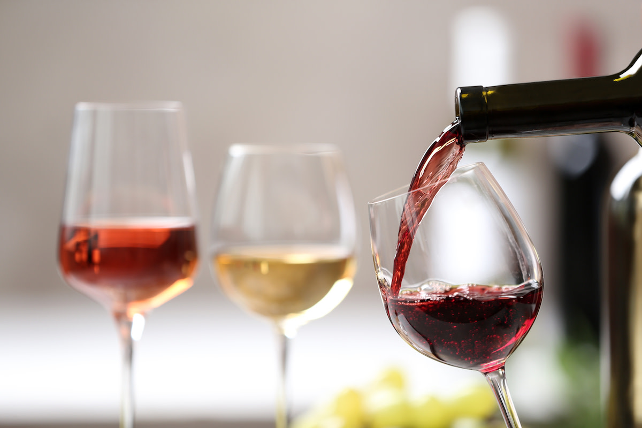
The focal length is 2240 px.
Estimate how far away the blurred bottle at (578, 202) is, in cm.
209.8
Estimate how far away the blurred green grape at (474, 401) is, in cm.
156.4
